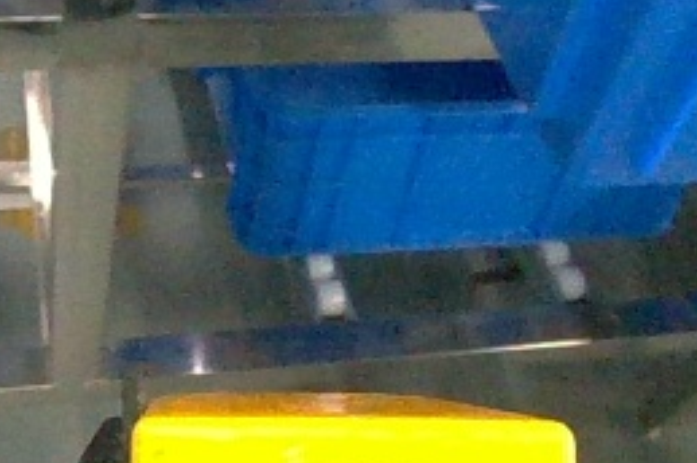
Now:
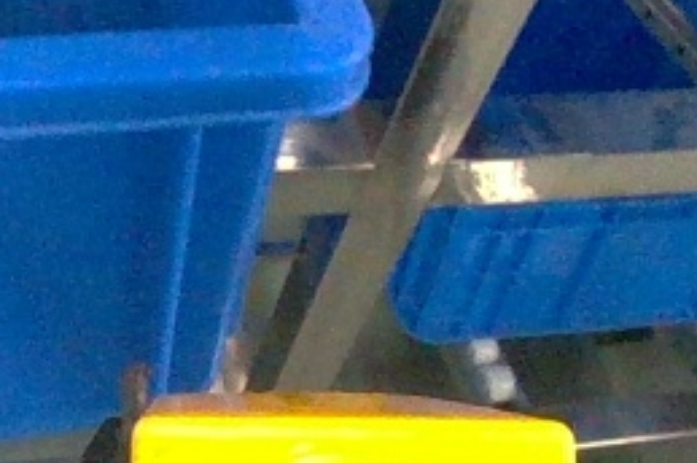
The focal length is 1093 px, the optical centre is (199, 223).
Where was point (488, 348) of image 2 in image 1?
[323, 263]
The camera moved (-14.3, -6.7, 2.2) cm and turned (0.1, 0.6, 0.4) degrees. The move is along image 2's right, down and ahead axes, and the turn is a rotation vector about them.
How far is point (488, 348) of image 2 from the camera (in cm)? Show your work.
In image 1: (323, 263)
Lens distortion: small
Corrected for the turn = (323, 263) rotated by (-0.1, -0.6, -0.4) degrees = (312, 264)
Disparity in x = 312 - 488 = -176 px
Pixels from centre = 312 - 199 = 113 px
Depth = (focal length * move right - pixels from centre * move ahead) / disparity = (1093 * (-14.3) - 113 * 2.2) / (-176) = (-15629.9 - 248.6) / (-176) = -15878.5 / (-176) = 90.2 cm
